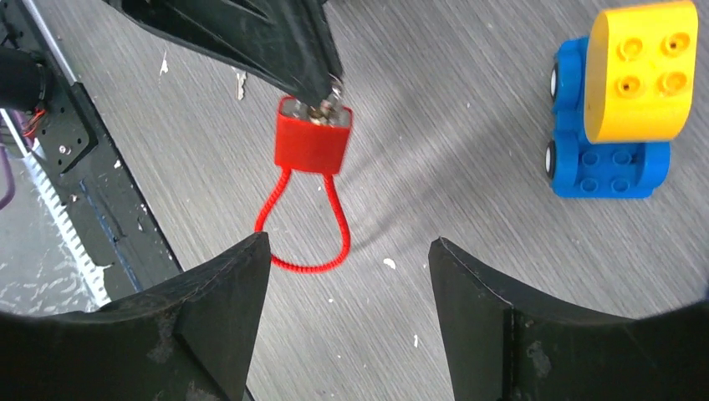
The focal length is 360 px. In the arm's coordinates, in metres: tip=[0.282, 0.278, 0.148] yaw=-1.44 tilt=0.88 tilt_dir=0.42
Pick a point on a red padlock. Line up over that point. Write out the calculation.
Red padlock: at (311, 142)
Spot straight below the gripper: (410, 214)
Error right in the picture: about -0.021 m
Error up in the picture: about 0.042 m
Picture right, in the arm's axes = (cos(yaw), sin(yaw)) = (cos(-1.44), sin(-1.44)) = (0.130, -0.991)
Picture up, in the arm's axes = (-sin(yaw), cos(yaw)) = (0.991, 0.130)
Move = error right * picture right + error up * picture up = -0.021 * (0.130, -0.991) + 0.042 * (0.991, 0.130) = (0.039, 0.026) m
New position = tip + move = (0.282, 0.278) + (0.039, 0.026) = (0.321, 0.304) m
Length of the move = sqrt(0.039^2 + 0.026^2) = 0.047 m
Lined up to begin with (within 0.02 m)? 0.047 >= 0.02, so no
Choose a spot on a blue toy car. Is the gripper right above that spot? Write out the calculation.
Blue toy car: at (594, 170)
Spot straight below the gripper: (410, 214)
Error right in the picture: about 0.115 m
Error up in the picture: about 0.031 m
Picture right, in the arm's axes = (cos(yaw), sin(yaw)) = (cos(-1.44), sin(-1.44)) = (0.130, -0.991)
Picture up, in the arm's axes = (-sin(yaw), cos(yaw)) = (0.991, 0.130)
Move = error right * picture right + error up * picture up = 0.115 * (0.130, -0.991) + 0.031 * (0.991, 0.130) = (0.046, -0.110) m
New position = tip + move = (0.282, 0.278) + (0.046, -0.110) = (0.328, 0.168) m
Length of the move = sqrt(0.046^2 + (-0.110)^2) = 0.119 m
Lined up (within 0.02 m)? 0.119 >= 0.02, so no
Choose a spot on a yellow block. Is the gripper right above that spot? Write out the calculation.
Yellow block: at (641, 58)
Spot straight below the gripper: (410, 214)
Error right in the picture: about 0.117 m
Error up in the picture: about 0.079 m
Picture right, in the arm's axes = (cos(yaw), sin(yaw)) = (cos(-1.44), sin(-1.44)) = (0.130, -0.991)
Picture up, in the arm's axes = (-sin(yaw), cos(yaw)) = (0.991, 0.130)
Move = error right * picture right + error up * picture up = 0.117 * (0.130, -0.991) + 0.079 * (0.991, 0.130) = (0.093, -0.106) m
New position = tip + move = (0.282, 0.278) + (0.093, -0.106) = (0.375, 0.172) m
Length of the move = sqrt(0.093^2 + (-0.106)^2) = 0.141 m
Lined up (within 0.02 m)? 0.141 >= 0.02, so no
